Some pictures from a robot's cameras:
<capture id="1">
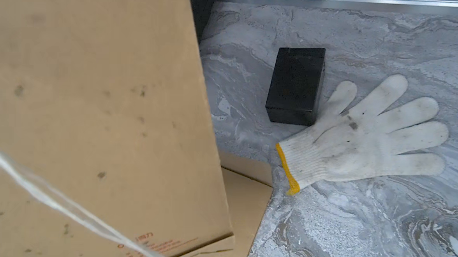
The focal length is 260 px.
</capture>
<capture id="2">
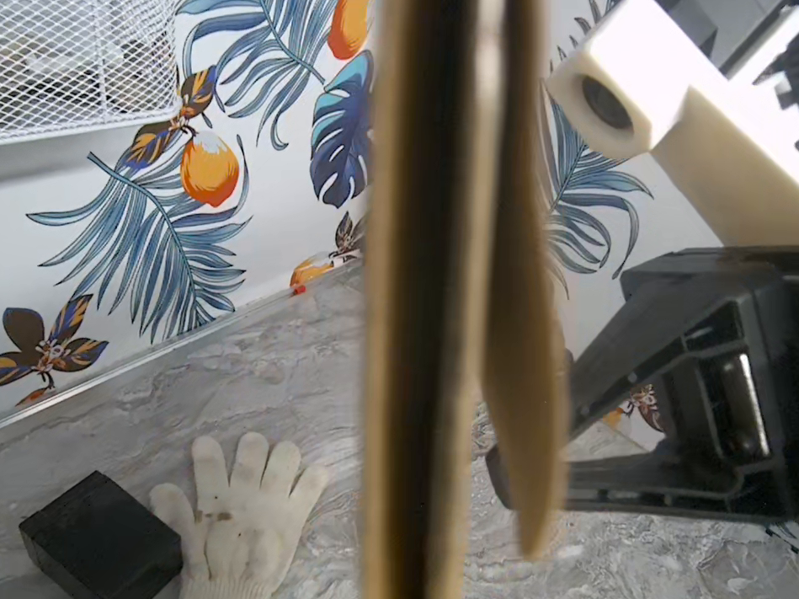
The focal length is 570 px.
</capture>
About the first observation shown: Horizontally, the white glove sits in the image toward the right.
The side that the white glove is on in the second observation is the left.
